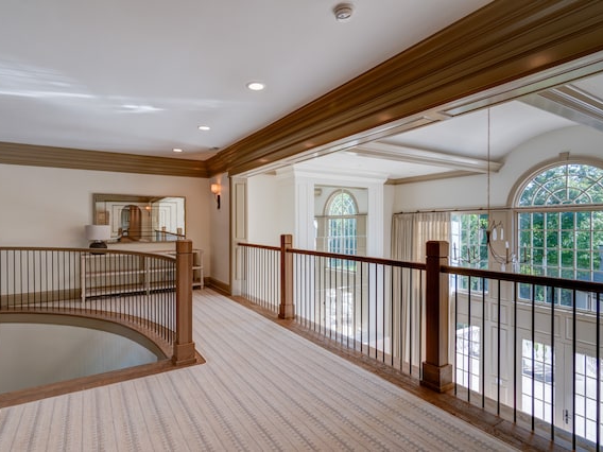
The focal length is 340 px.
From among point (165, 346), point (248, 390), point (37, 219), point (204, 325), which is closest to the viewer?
point (248, 390)

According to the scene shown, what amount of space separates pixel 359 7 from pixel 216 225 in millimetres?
4937

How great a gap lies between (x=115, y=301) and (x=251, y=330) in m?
2.63

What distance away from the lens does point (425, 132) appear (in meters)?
4.68

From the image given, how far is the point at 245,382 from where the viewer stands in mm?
2743

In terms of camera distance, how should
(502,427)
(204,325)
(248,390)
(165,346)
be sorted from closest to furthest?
1. (502,427)
2. (248,390)
3. (165,346)
4. (204,325)

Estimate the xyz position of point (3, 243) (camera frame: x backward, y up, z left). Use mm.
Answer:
(-5004, -264, 4503)

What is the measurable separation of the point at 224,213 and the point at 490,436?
4.89 m

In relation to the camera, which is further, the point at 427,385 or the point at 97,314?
the point at 97,314

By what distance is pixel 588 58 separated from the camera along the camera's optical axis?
1.75m

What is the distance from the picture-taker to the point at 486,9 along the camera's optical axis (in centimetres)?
201

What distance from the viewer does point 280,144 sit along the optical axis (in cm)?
424

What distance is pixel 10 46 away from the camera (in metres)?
2.31

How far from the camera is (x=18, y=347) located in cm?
455

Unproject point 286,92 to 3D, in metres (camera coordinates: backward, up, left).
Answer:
(-3.25, 1.27, 0.15)

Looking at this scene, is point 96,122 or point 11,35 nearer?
point 11,35

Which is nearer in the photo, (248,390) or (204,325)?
(248,390)

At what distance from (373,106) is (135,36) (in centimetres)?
185

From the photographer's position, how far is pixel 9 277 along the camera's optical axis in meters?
5.04

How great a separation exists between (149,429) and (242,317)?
93.2 inches

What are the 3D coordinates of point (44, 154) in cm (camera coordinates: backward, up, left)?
(-521, 113, 404)

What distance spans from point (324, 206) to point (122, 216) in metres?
4.11

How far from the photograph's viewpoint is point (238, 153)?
5.29 m
